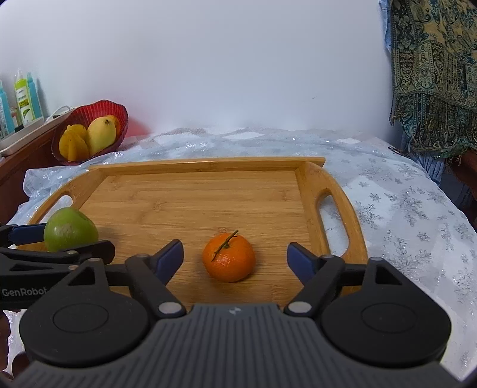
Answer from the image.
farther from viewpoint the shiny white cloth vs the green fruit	shiny white cloth
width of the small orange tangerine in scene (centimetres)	3.9
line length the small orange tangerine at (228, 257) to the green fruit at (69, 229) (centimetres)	14.4
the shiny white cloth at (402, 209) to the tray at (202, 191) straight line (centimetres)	26.0
